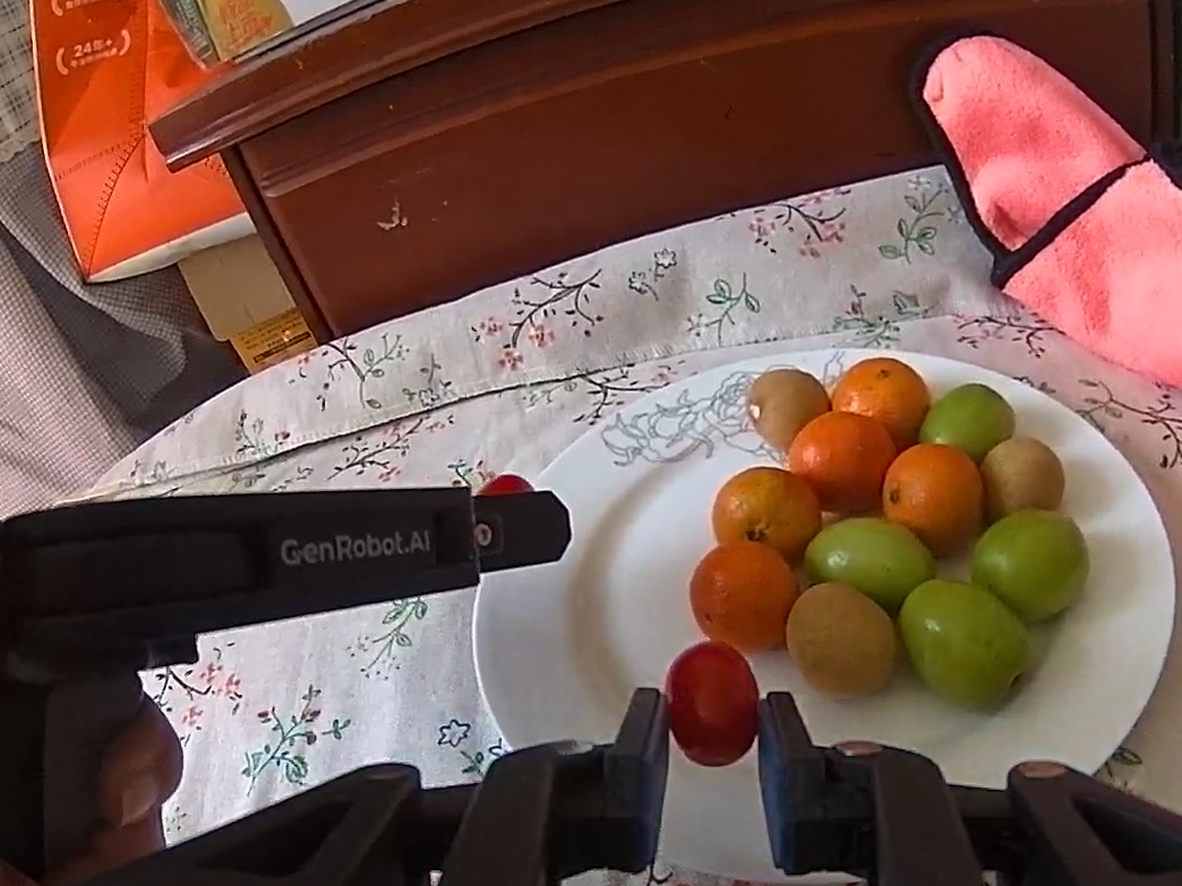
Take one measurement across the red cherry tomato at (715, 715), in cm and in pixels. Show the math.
Physical size ≈ 2.1 cm
Edge pixels: (706, 640), (722, 766)
Size in pixels = √((722 − 706)² + (766 − 640)²) = 127 px
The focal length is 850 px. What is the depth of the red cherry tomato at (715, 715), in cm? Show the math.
Distance = focal length × physical size / size in pixels = 850 × 2.1 / 127 = 14.1 cm
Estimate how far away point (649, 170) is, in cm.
35.4
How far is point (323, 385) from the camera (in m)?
0.37
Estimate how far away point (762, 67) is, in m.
0.32
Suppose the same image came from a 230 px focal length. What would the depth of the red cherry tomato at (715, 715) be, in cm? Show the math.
Distance = focal length × physical size / size in pixels = 230 × 2.1 / 127 = 3.8 cm
